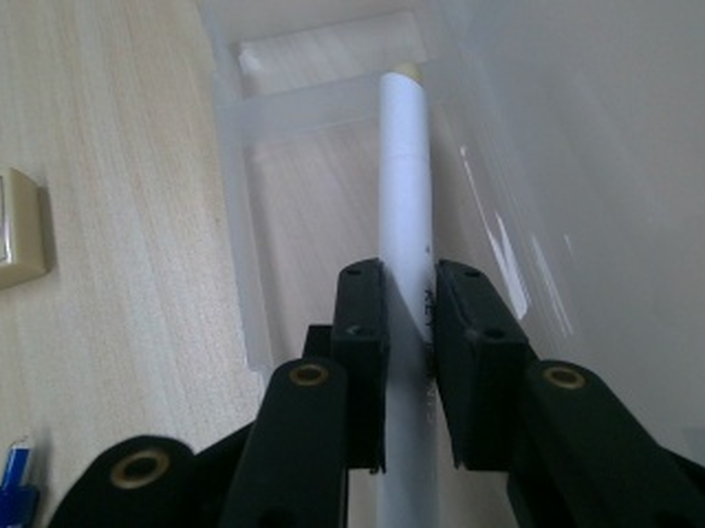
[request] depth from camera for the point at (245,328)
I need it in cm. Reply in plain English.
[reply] Along the camera's viewing axis, the point at (245,328) is 13.5 centimeters out.
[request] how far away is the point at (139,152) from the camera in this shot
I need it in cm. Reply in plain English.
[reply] The point at (139,152) is at a depth of 15.5 centimeters.
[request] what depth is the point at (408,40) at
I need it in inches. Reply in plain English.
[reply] In camera coordinates, the point at (408,40) has a depth of 6.4 inches.
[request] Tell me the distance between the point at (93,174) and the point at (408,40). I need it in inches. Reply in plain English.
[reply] The point at (93,174) and the point at (408,40) sit about 4.5 inches from each other.
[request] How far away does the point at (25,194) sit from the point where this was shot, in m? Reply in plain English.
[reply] The z-distance from the camera to the point at (25,194) is 0.144 meters.
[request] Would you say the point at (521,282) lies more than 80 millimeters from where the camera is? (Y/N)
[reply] Y
